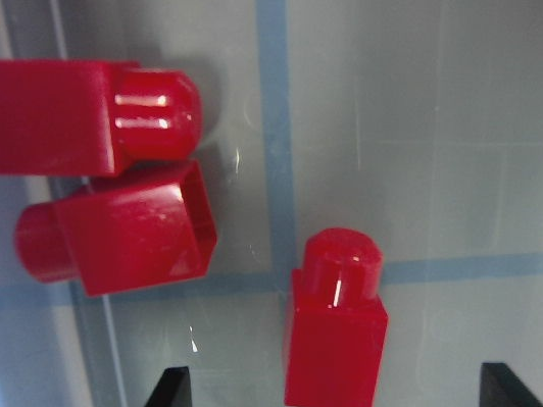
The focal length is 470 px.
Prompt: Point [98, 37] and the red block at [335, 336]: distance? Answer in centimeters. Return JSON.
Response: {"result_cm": 12.3}

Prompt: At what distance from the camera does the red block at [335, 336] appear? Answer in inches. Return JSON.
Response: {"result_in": 5.9}

